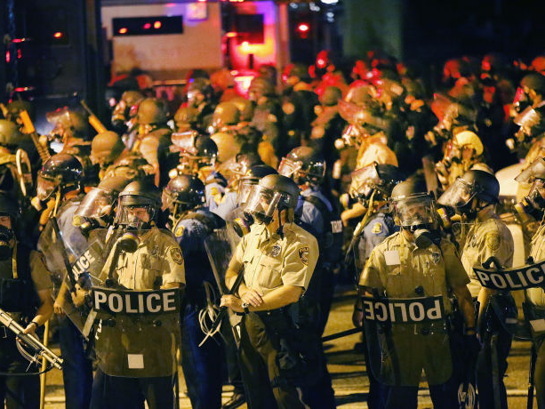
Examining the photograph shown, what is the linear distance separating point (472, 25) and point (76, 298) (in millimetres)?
50534

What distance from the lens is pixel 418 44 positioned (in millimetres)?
61778

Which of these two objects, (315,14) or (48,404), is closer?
(48,404)

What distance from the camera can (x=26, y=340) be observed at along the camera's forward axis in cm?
1302

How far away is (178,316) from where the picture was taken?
12750 mm

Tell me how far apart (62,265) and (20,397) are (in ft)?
3.14

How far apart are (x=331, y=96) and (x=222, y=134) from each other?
610cm

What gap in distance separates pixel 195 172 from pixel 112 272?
6834 millimetres

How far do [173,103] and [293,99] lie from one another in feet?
21.0

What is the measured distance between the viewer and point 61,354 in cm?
1459

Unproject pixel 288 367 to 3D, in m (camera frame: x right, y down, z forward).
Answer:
(0.10, 1.01, 12.42)

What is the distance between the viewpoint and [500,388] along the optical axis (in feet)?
43.9

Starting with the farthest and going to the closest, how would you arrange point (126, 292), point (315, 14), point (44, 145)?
point (315, 14) → point (44, 145) → point (126, 292)

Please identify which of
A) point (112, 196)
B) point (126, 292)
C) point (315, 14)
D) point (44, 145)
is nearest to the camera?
point (126, 292)

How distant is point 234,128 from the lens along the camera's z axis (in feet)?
77.2

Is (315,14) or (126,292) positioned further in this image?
(315,14)

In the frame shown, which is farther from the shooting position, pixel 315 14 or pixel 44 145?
pixel 315 14

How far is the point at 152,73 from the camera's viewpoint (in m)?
37.3

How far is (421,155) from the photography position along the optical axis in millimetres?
25186

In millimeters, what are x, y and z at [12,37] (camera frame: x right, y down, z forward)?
(-3538, -2272, 27346)

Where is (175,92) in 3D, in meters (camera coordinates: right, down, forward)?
(-1.72, -1.98, 35.69)

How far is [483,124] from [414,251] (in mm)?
13172

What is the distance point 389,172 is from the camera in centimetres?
1630
